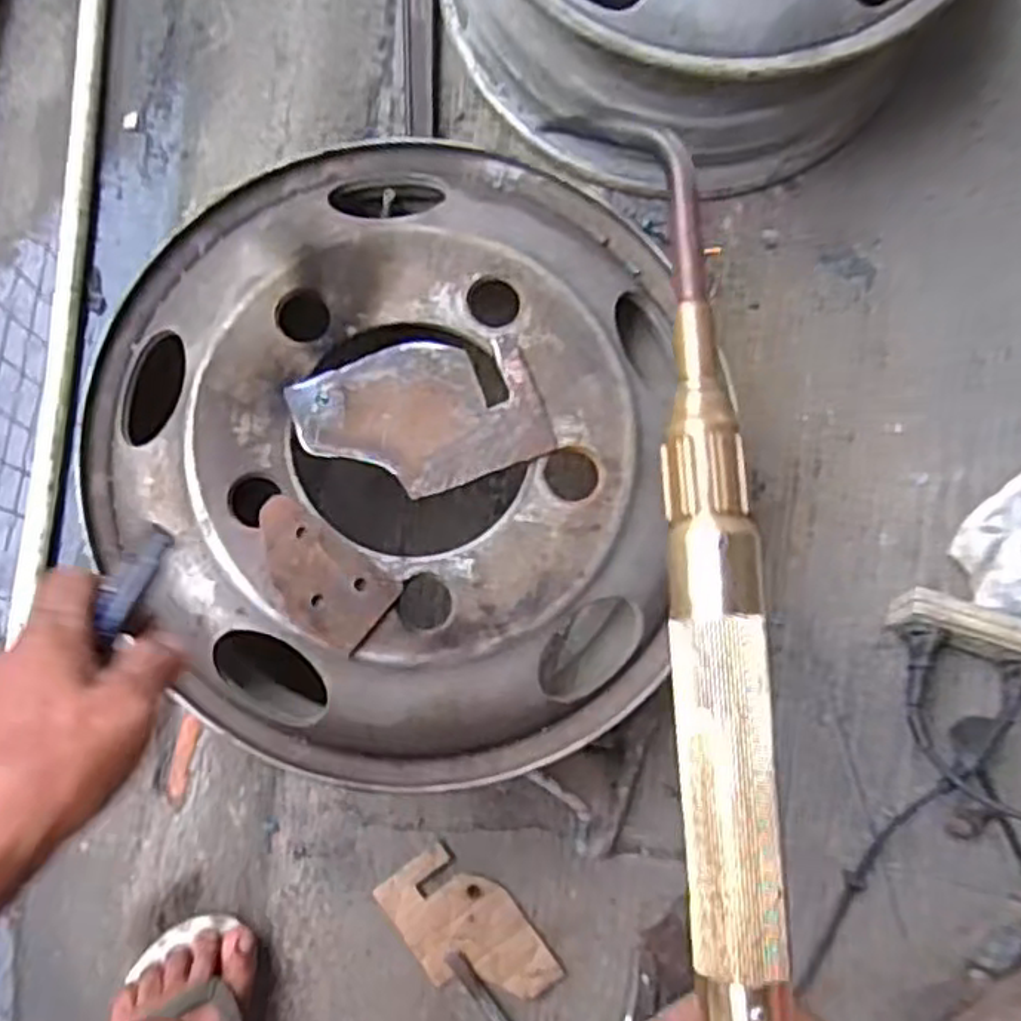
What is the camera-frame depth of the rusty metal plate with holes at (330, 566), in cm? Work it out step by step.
Edge pixels: (260, 513), (387, 614)
Actual size parallel to the image plane ≈ 9.8 cm
Size in the image = √((387 - 260)² + (614 - 513)²) = 162 px
Focal length ≈ 890 px
Distance = focal length × actual size / size in the image = 890 × 9.8 / 162 = 53.8 cm
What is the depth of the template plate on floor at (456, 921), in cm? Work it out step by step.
Edge pixels: (423, 849), (533, 999)
Actual size parallel to the image plane ≈ 15.3 cm
Size in the image = √((533 - 423)² + (999 - 849)²) = 186 px
Distance = focal length × actual size / size in the image = 890 × 15.3 / 186 = 73.2 cm
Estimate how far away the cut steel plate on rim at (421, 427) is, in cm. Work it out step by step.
Edge pixels: (302, 450), (528, 365)
Actual size parallel to the image plane ≈ 14.8 cm
Size in the image = √((528 - 302)² + (450 - 365)²) = 241 px
Distance = focal length × actual size / size in the image = 890 × 14.8 / 241 = 54.7 cm
